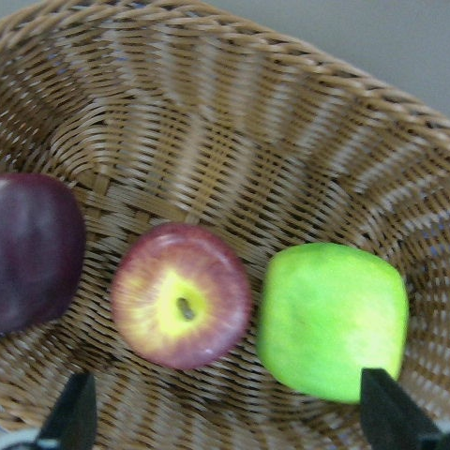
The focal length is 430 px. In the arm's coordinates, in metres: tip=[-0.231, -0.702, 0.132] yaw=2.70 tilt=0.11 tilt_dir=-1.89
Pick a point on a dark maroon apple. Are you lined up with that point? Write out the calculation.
Dark maroon apple: at (8, 230)
Going straight down, the gripper lands at: (219, 344)
Error right in the picture ≈ -0.100 m
Error up in the picture ≈ 0.058 m
Picture right, in the arm's axes = (cos(yaw), sin(yaw)) = (cos(2.70), sin(2.70)) = (-0.904, 0.427)
Picture up, in the arm's axes = (-sin(yaw), cos(yaw)) = (-0.427, -0.904)
Move = error right * picture right + error up * picture up = -0.100 * (-0.904, 0.427) + 0.058 * (-0.427, -0.904) = (0.066, -0.095) m
Goal = tip + move = (-0.231, -0.702) + (0.066, -0.095) = (-0.165, -0.797) m
Length of the move = sqrt(0.066^2 + (-0.095)^2) = 0.116 m
Lined up (within 0.02 m)? 0.116 >= 0.02, so no
